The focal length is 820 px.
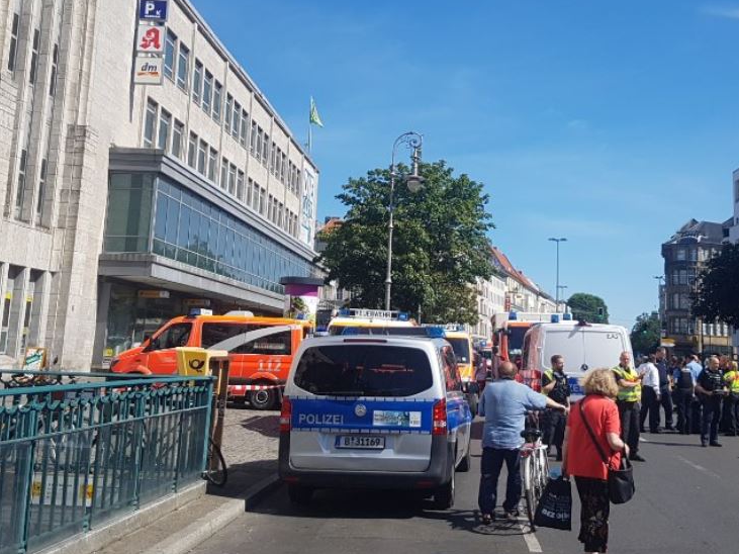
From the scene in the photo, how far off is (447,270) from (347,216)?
18.8 ft

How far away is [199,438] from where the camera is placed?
962cm

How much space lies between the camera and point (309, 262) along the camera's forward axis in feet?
185

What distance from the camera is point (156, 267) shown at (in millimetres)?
29343

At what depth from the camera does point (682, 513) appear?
916cm

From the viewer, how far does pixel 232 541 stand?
788 centimetres

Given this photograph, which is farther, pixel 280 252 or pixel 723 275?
pixel 723 275

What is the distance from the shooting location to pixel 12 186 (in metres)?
25.2

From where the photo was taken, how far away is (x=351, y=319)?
21967 mm

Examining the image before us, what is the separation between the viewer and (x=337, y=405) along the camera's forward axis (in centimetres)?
891

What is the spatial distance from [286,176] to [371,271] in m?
17.5

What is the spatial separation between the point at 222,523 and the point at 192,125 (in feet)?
102

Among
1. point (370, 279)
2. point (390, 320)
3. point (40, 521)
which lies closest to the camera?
point (40, 521)

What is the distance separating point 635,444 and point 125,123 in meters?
24.3

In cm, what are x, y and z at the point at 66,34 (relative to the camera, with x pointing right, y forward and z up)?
(-997, 2750, 797)

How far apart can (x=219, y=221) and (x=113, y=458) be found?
98.9 feet

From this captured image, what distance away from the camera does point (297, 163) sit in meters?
57.7

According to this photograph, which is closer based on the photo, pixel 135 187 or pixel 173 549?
pixel 173 549

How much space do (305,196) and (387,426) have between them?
52452 millimetres

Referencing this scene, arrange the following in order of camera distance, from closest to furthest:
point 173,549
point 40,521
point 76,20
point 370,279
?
point 40,521 → point 173,549 → point 76,20 → point 370,279

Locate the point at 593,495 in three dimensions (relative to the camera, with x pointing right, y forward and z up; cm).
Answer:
(185, 668, -181)

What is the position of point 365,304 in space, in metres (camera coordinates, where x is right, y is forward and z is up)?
(-0.19, 41.31, -1.40)

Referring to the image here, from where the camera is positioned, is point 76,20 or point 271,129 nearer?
point 76,20
